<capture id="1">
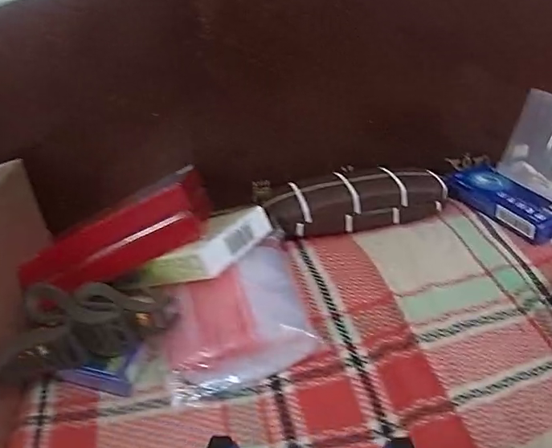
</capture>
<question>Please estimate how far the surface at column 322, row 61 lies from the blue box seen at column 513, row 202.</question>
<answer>178 mm.</answer>
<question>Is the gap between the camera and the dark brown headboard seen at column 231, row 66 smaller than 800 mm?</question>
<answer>Yes.</answer>
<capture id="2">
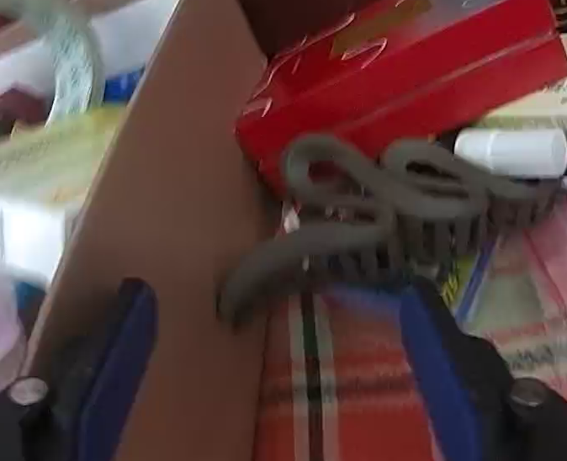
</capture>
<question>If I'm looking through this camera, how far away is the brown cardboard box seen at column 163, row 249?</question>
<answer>137 mm.</answer>
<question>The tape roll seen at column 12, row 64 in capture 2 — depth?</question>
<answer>254 mm.</answer>
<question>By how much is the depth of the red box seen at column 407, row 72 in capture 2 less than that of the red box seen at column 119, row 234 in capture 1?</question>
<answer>123 mm.</answer>
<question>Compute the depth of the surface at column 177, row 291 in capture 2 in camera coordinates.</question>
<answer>141 mm.</answer>
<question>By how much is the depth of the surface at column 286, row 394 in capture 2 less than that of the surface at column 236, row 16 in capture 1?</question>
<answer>147 mm.</answer>
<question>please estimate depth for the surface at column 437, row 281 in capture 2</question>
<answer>174 mm.</answer>
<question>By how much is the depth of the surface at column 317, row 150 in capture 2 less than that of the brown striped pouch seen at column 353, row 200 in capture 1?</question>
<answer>174 mm.</answer>
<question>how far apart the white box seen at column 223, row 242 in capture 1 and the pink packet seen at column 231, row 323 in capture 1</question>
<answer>52 mm.</answer>
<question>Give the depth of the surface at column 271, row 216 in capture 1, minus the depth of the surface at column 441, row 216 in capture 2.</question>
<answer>201 mm.</answer>
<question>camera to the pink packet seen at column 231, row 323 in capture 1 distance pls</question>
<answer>259 mm.</answer>
